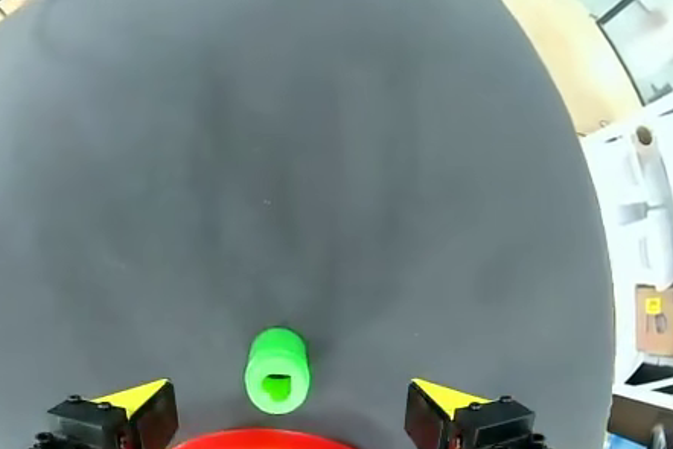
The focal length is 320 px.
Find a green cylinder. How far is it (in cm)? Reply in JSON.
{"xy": [285, 370], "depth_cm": 11.0}
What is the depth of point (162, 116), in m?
0.160
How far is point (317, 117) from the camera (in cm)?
16.5
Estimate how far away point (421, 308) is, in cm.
16.5
